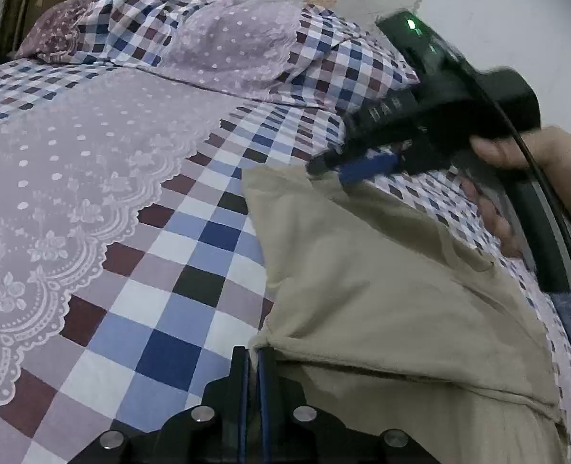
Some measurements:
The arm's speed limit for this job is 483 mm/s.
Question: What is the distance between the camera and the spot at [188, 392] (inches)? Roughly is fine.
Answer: The depth is 4 inches.

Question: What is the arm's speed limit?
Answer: 483 mm/s

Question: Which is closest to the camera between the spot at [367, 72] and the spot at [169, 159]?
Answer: The nearer one is the spot at [169, 159].

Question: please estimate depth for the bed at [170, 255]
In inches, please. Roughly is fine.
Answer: Roughly 6 inches from the viewpoint.

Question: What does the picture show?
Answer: A beige cloth lies on a blue, white and brown checked fabric surface with a lace-patterned strip, with black gripper equipment and part of a hand in view.

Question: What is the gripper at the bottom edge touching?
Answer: Its dark jaws at the bottom edge appear to be at the near corner of the beige cloth.

